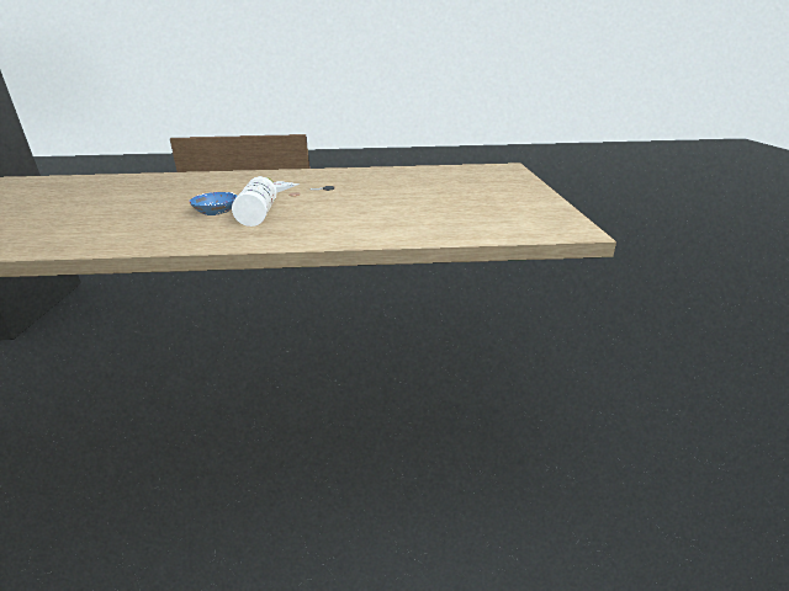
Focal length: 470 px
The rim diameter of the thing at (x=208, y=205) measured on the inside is 86 mm.
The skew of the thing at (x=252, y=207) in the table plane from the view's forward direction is 3 deg.
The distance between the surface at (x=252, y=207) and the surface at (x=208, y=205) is 109 mm.
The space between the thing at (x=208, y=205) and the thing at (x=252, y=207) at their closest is 16 mm.
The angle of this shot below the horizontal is 29 deg.
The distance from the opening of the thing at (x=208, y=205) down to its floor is 20 mm.
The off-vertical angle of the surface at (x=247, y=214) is 0 deg.
